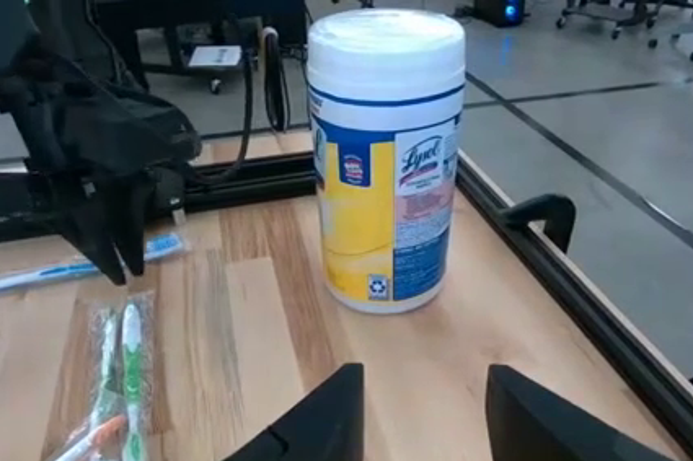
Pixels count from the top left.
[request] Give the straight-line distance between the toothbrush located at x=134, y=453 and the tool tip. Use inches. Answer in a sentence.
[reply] The distance separating the toothbrush located at x=134, y=453 from the fingertips is 11.5 inches.
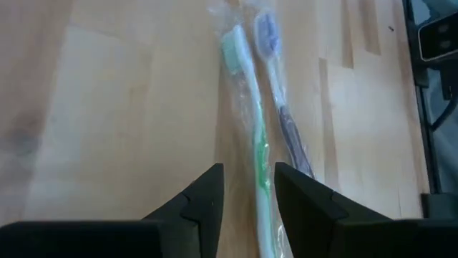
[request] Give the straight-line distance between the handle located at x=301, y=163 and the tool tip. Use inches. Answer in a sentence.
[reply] The distance separating the handle located at x=301, y=163 from the fingertips is 2.7 inches.
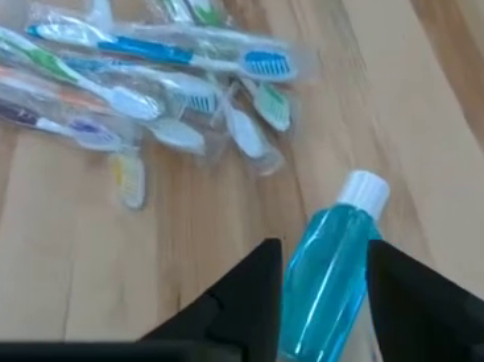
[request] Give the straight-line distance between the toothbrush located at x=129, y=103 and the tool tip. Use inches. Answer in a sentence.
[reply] The distance separating the toothbrush located at x=129, y=103 from the fingertips is 6.4 inches.
